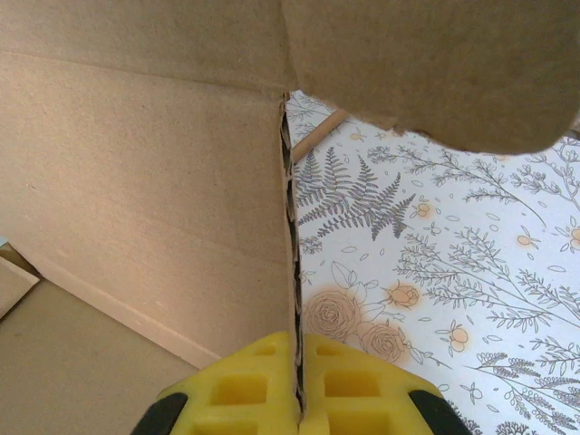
- Tell me how far into the scene pixel (363,125) sits, measured from the camera. (in inches) Answer in a sentence.
- Along the camera's viewing axis, pixel (363,125) is 14.6 inches out.
- pixel (426,245) or the box at (137,180) nearer to camera
Answer in a sentence.
- In the depth comparison of pixel (426,245) and the box at (137,180), the closer one is the box at (137,180).
- I want to know how far pixel (294,401) is from the camera. (in inches) Answer in a sentence.
- Pixel (294,401) sits 2.4 inches from the camera.
